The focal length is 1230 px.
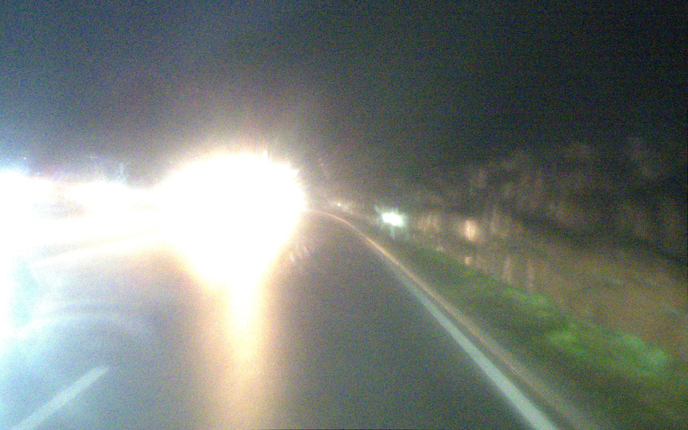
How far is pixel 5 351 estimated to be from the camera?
451 inches

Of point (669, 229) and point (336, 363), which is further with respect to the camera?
point (336, 363)

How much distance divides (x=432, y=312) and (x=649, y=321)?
6.14m

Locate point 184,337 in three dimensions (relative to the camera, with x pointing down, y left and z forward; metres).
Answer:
(1.32, 1.66, 12.93)

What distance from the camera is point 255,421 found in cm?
829

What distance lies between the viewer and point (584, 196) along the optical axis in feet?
46.8

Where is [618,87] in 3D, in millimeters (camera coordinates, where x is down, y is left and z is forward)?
(-2983, -6739, 29860)

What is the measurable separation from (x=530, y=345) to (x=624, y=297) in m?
0.99

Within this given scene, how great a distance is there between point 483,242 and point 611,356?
11.6 m

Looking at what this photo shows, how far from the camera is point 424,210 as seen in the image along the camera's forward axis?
3810 cm

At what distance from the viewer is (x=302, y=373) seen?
10.3m

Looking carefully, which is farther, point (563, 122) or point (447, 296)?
point (563, 122)

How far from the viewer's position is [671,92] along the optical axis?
25673 millimetres

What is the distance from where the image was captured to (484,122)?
2144 inches

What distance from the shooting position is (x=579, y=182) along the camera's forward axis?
14240 millimetres

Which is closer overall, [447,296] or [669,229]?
[669,229]

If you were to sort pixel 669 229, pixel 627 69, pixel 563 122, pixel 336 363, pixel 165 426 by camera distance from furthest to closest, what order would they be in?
pixel 563 122
pixel 627 69
pixel 336 363
pixel 669 229
pixel 165 426

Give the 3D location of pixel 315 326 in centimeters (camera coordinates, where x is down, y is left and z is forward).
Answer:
(132, 30, 1407)

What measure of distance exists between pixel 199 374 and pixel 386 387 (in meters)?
1.72

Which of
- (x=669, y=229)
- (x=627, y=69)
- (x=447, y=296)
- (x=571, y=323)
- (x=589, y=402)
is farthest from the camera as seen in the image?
(x=627, y=69)

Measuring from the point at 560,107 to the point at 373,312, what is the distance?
2532 centimetres

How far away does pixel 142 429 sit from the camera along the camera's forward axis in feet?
26.1

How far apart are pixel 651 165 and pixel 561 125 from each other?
24050mm
